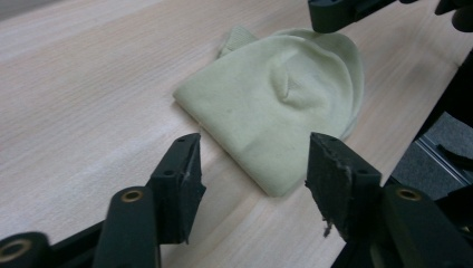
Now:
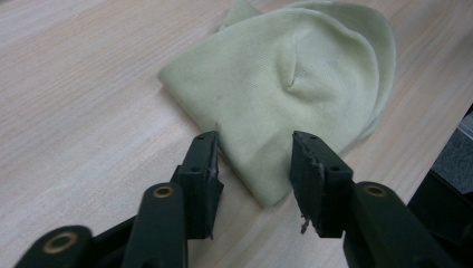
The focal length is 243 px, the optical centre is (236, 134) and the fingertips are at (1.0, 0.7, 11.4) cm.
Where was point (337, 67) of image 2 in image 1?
[320, 79]
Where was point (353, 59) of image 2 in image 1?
[330, 72]
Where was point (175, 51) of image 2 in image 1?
[187, 62]
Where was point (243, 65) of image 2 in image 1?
[245, 83]
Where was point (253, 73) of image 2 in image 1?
[254, 88]
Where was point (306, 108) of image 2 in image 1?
[300, 114]
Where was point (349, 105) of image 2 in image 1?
[334, 108]
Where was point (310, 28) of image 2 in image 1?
[294, 50]
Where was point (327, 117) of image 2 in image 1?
[318, 119]
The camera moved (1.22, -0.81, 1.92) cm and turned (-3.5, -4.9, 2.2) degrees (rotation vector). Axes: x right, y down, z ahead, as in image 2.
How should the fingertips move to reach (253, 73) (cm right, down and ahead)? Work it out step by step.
Same point in image 1: (254, 88)
Lens distortion: small
With the camera's turn undone = (254, 88) rotated by (3.5, 4.9, -2.2) degrees = (273, 71)
Shift in x = 273 − 253 = 20 px
Pixels from centre = 273 − 236 = 37 px
Depth = (focal length × move right − pixels from centre × move ahead) ÷ shift = (243 × 1.22 − 37 × 1.92) ÷ 20 = (296.46 − 71.04) ÷ 20 = 225.42 ÷ 20 = 11.3 cm
Right of the camera = (x − centre x) × depth ÷ focal length = (253 − 236) × 11.3 ÷ 243 = 0.8 cm
Down from the camera = (y − centre y) × depth ÷ focal length = (73 − 134) × 11.3 ÷ 243 = -2.8 cm
From the fingertips = (right, down, depth) − fingertips = (0.8, -2.8, 11.3) − (1.0, 0.7, 11.4) = (-0.2, -3.5, -0.1) cm
Between the fingers? no
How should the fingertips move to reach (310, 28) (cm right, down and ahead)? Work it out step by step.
Same point in image 1: (294, 50)
Lens distortion: small
With the camera's turn undone = (294, 50) rotated by (3.5, 4.9, -2.2) degrees = (314, 28)
Shift in x = 314 − 310 = 4 px, too small to triangulate
Depth ≈ 11.5 cm
Right of the camera = (x − centre x) × depth ÷ focal length = (310 − 236) × 11.5 ÷ 243 = 3.5 cm
Down from the camera = (y − centre y) × depth ÷ focal length = (28 − 134) × 11.5 ÷ 243 = -5.0 cm
From the fingertips = (right, down, depth) − fingertips = (3.5, -5.0, 11.5) − (1.0, 0.7, 11.4) = (2.5, -5.7, 0.1) cm
Between the fingers? no
